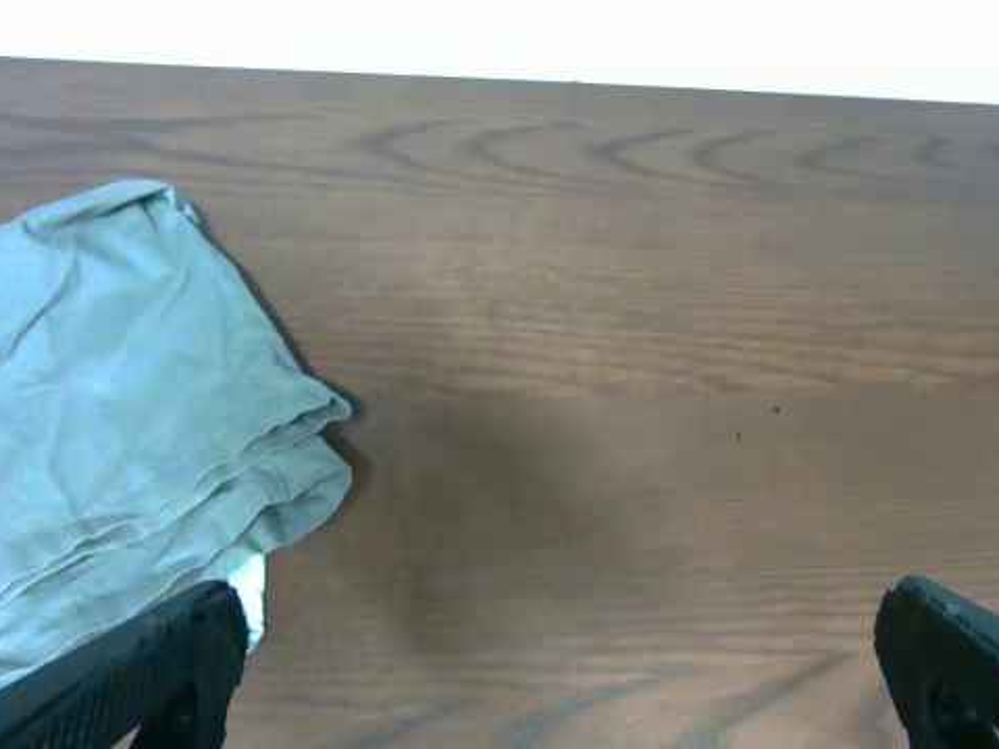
What advance is still needed to bring the fingertips level with the wrinkled cloth at (117,465)?
Answer: about 8.0 inches
Work out how far left or right the wrinkled cloth at (117,465) is from the claw.
Answer: left by 8.6 inches
